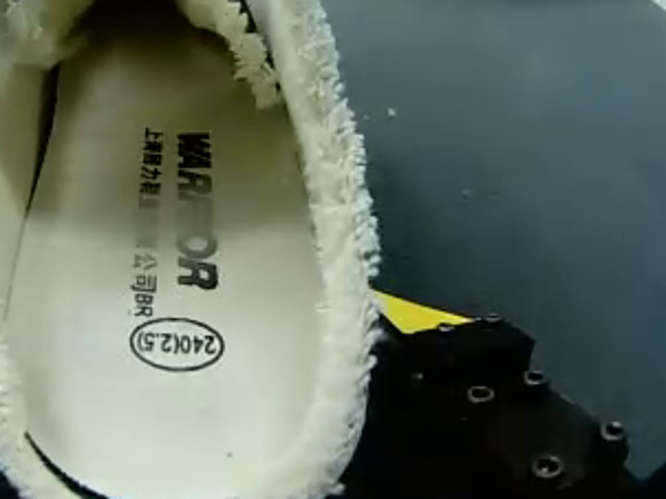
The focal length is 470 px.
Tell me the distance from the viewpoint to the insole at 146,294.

3.5 inches or so.

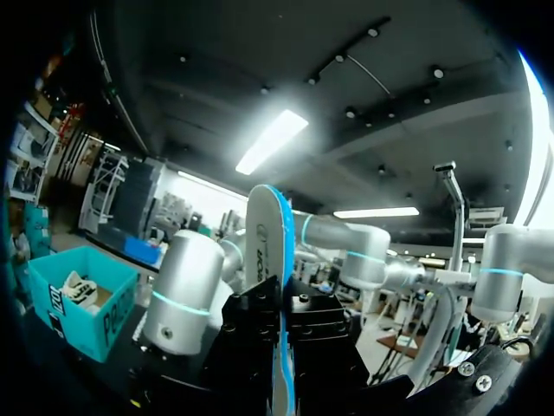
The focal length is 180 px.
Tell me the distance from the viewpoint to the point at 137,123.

112.4 inches or so.

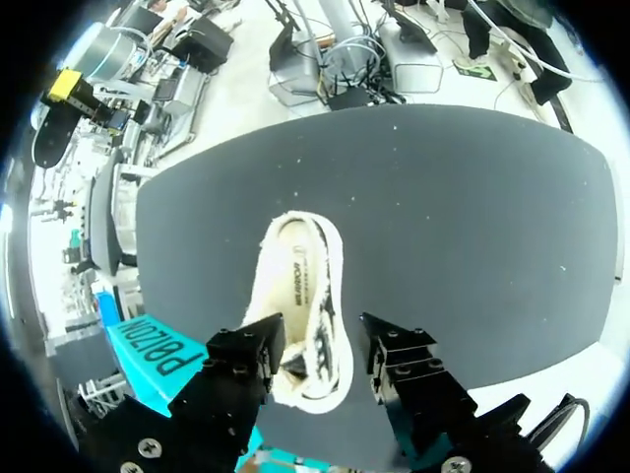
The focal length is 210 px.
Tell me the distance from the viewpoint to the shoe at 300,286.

8.8 inches or so.

